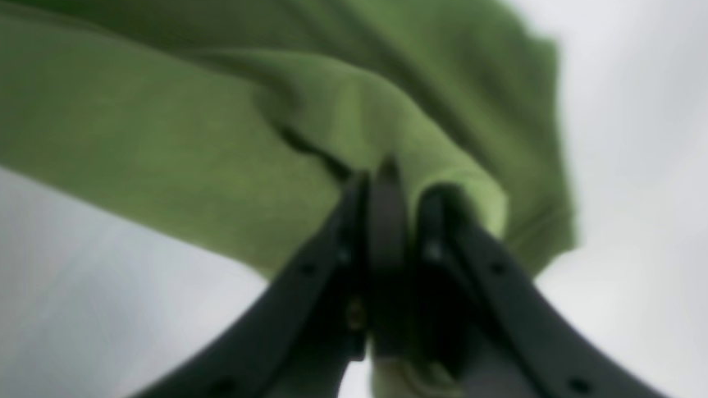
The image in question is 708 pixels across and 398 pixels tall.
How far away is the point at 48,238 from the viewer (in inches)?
14.80

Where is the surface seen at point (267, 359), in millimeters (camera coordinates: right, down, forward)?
(-12, 23, 64)

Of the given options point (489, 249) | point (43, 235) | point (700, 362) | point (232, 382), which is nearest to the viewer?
point (232, 382)

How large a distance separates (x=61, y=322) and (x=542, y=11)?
410mm

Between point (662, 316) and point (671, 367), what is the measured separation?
0.027m

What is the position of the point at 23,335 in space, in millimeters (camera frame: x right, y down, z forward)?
(-249, 104, 364)

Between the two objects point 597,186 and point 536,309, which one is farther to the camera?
point 597,186

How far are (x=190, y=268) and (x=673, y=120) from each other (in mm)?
330

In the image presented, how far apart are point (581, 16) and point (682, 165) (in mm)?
116

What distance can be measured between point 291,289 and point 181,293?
0.277 m

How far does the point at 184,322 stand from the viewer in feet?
1.058

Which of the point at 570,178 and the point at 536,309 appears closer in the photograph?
the point at 536,309

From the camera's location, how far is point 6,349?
366 millimetres

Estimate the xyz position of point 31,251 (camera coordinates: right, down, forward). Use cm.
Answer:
(-25.0, 4.2, 37.9)

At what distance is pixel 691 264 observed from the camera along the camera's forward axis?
230 millimetres

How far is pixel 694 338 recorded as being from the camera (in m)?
0.221

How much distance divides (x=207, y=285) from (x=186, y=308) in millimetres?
22

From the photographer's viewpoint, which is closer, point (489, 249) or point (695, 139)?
point (489, 249)

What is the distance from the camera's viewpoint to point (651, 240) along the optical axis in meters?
0.239

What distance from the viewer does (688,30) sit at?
26.2 centimetres

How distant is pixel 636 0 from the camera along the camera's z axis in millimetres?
277

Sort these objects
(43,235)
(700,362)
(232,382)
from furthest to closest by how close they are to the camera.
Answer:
(43,235) → (700,362) → (232,382)

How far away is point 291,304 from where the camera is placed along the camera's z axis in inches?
2.97
